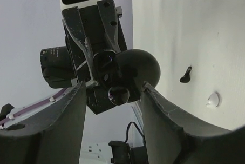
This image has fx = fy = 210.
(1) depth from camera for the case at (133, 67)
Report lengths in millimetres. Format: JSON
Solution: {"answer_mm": 149}
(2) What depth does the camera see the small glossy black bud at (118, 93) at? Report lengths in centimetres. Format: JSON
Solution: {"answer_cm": 15.4}
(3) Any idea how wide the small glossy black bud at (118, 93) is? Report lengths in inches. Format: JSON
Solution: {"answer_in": 0.6}
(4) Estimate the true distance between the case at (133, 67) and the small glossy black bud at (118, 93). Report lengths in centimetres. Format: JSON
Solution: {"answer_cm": 2.2}
